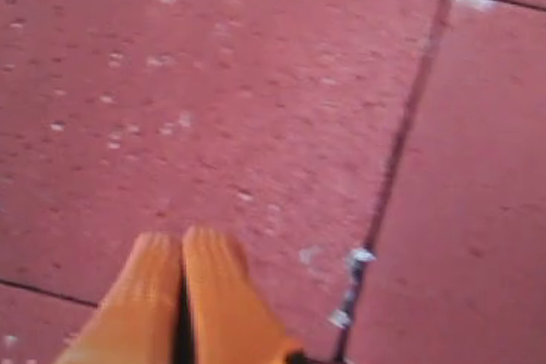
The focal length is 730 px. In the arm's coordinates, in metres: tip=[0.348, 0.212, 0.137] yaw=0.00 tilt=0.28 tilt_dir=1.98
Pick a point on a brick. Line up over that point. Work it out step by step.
Brick: pixel (514, 293)
Where the gripper would land: (220, 163)
Gap right in the picture: about 0.088 m
Gap up in the picture: about -0.036 m
Picture right, in the arm's axes = (cos(yaw), sin(yaw)) = (cos(0.00), sin(0.00)) = (1.000, 0.000)
Picture up, in the arm's axes = (-sin(yaw), cos(yaw)) = (0.000, 1.000)
Move = gap right * picture right + gap up * picture up = 0.088 * (1.000, 0.000) + (-0.036) * (0.000, 1.000) = (0.088, -0.036) m
New position = tip + move = (0.348, 0.212) + (0.088, -0.036) = (0.436, 0.176) m
Length of the move = sqrt(0.088^2 + (-0.036)^2) = 0.095 m
Lined up to begin with (within 0.02 m)? 0.095 >= 0.02, so no
